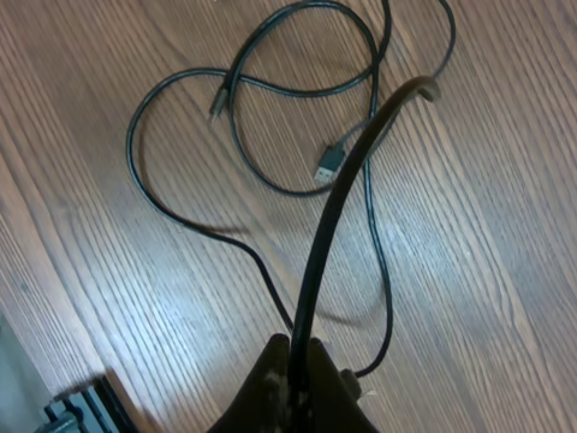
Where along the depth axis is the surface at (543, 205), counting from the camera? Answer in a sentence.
The surface at (543, 205) is at a depth of 31.0 centimeters.
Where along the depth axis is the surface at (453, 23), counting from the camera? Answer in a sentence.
The surface at (453, 23) is at a depth of 29.7 centimeters.
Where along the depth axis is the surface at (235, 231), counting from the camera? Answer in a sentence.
The surface at (235, 231) is at a depth of 33.4 centimeters.
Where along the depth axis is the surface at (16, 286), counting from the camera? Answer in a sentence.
The surface at (16, 286) is at a depth of 35.7 centimeters.
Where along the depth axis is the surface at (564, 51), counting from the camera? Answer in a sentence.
The surface at (564, 51) is at a depth of 29.4 centimeters.
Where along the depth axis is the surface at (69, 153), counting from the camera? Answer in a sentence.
The surface at (69, 153) is at a depth of 33.7 centimeters.
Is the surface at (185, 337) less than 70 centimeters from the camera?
Yes
